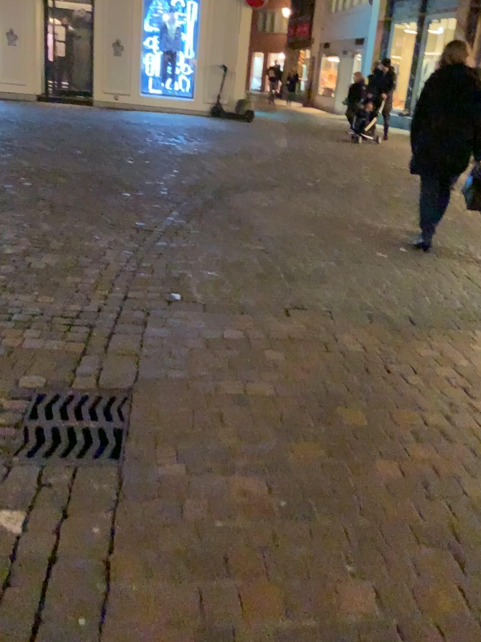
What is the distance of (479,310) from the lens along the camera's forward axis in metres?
3.99

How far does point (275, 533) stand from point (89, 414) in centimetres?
95

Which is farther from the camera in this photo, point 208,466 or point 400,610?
point 208,466

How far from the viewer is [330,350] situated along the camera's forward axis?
10.6 feet

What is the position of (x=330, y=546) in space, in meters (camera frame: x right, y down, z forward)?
(0.26, 0.65, 1.91)

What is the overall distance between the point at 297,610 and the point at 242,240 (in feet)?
11.6

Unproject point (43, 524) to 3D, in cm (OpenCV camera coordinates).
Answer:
(-58, 60, 193)

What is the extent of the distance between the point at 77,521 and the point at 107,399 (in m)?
0.76

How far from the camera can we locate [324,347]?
325cm

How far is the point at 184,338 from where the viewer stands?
3227 mm

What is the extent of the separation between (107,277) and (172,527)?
2.28 metres

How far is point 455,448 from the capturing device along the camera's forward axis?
2.44 meters

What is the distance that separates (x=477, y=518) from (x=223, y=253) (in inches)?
115

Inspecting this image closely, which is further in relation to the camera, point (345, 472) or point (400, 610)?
point (345, 472)

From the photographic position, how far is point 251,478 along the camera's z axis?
2.20m

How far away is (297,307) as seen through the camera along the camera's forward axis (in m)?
3.75

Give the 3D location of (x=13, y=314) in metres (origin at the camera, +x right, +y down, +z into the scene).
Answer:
(-1.17, -0.04, 3.33)

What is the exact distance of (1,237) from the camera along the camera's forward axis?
14.9ft

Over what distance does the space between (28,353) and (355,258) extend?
267 centimetres

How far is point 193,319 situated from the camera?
136 inches
